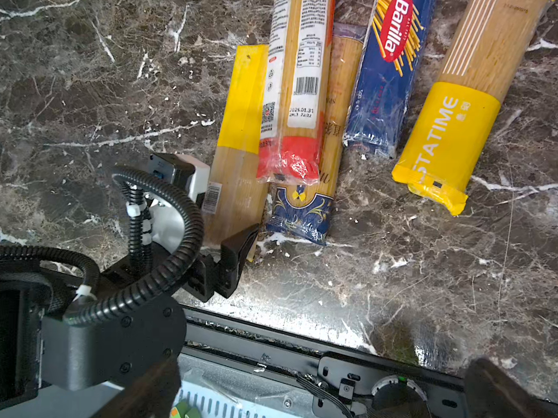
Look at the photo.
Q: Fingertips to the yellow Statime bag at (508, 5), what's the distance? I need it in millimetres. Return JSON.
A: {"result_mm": 422}
